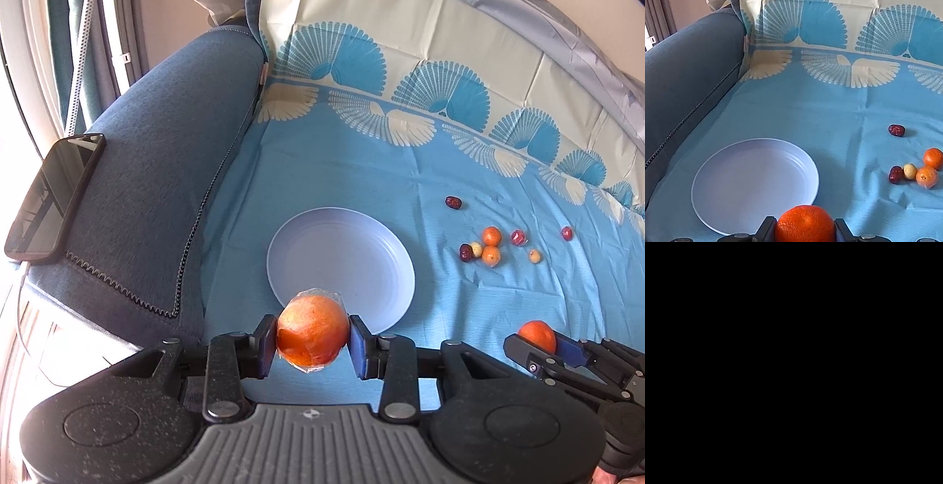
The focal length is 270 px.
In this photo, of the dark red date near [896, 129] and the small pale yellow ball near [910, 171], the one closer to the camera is the small pale yellow ball.
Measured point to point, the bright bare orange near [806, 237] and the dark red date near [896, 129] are 409 mm apart.
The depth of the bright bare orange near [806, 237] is 115 mm.
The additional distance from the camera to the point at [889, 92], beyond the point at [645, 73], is 130 mm.
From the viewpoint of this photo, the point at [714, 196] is 390 mm away.
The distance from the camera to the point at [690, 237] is 342 mm.
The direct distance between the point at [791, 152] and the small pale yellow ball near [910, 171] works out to 197 mm.
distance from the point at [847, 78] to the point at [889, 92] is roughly 116 mm
